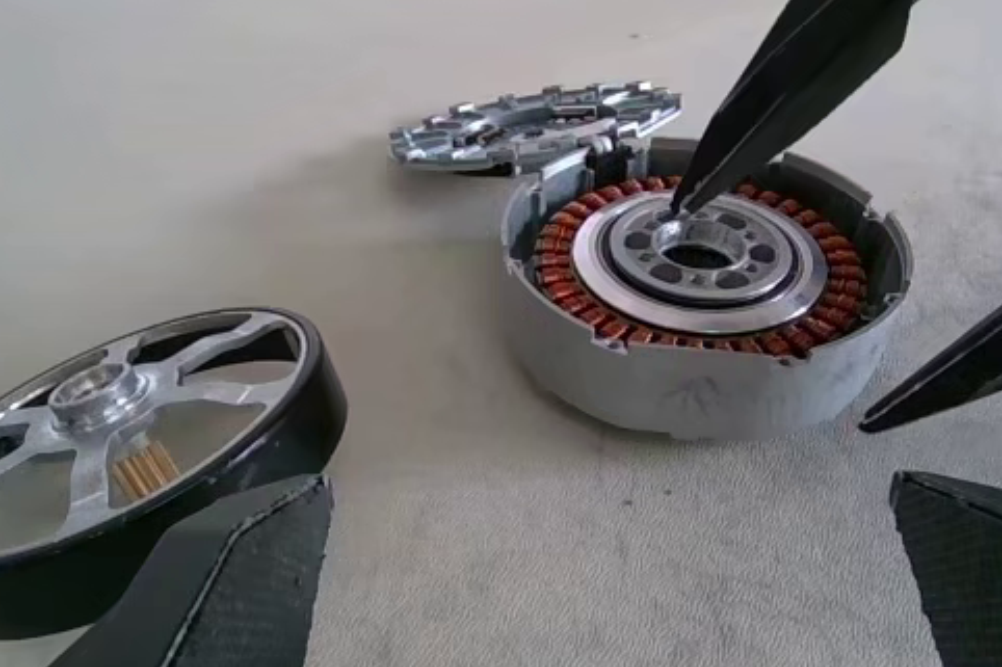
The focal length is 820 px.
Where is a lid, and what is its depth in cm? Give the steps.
Position in the image: (516, 134)
Edges: (394, 157), (678, 101)
Span in pixels = √((678 − 394)² + (157 − 101)²) = 289 px
True span ≈ 9.0 cm
Distance = focal length × true span ÷ span in pixels = 820 × 9.0 ÷ 289 = 25.5 cm
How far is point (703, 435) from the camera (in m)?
0.179
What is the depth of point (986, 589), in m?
0.082
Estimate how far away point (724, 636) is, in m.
0.145
